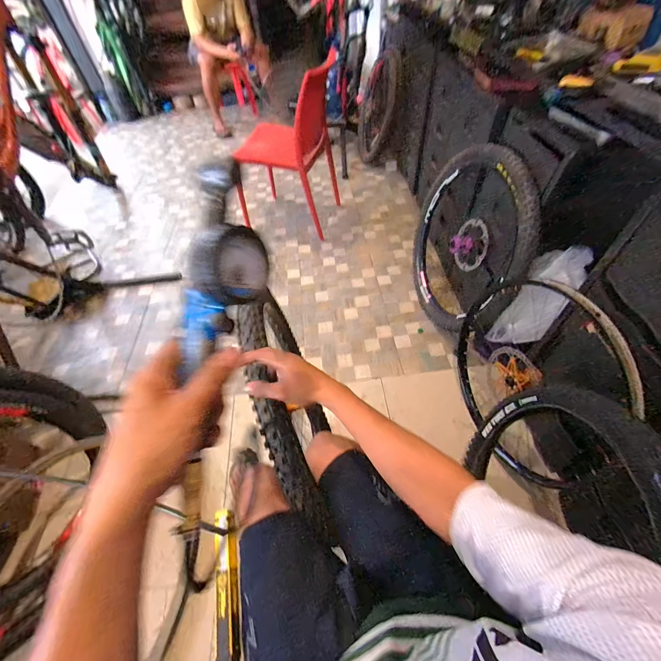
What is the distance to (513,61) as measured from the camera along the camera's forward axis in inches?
39.87

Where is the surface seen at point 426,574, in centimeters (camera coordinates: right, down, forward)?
(13.2, 33.7, 44.5)

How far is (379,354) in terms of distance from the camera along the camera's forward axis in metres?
1.438

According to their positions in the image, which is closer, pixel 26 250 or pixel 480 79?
pixel 480 79

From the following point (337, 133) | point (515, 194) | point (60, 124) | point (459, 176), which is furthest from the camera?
point (337, 133)

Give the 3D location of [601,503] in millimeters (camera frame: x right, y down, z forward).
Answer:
(692, 443, 825)

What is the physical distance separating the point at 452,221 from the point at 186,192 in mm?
1977

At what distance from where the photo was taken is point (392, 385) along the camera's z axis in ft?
4.284

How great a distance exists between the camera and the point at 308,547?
1.677 feet

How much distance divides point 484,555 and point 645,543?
793 millimetres

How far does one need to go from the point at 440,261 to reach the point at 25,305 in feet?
6.942

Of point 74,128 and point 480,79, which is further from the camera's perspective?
point 74,128

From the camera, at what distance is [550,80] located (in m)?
0.892

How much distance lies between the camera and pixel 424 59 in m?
1.796

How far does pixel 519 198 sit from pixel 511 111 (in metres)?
0.328

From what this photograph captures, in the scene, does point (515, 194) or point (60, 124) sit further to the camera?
point (60, 124)

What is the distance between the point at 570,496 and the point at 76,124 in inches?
92.28

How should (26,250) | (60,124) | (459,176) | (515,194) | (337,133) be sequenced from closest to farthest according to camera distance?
(515,194) < (459,176) < (60,124) < (26,250) < (337,133)

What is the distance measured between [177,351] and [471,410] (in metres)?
1.215

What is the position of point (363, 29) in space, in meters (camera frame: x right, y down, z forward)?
(0.197, -1.781, 1.906)

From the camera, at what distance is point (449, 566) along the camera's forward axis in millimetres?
438

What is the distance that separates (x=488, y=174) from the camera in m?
1.133

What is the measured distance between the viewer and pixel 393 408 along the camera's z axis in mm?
1292
